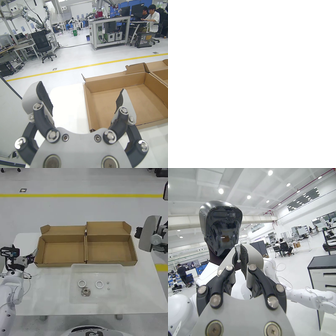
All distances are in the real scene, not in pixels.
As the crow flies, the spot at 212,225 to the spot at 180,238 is 6.85 m.
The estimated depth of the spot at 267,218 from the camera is 7.38 m.
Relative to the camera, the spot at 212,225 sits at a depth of 0.25 m.
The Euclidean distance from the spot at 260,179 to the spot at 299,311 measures 5.27 m.
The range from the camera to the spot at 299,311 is 1.25 m.
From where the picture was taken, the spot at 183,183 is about 2.42 m away.
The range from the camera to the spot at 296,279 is 2.29 m.
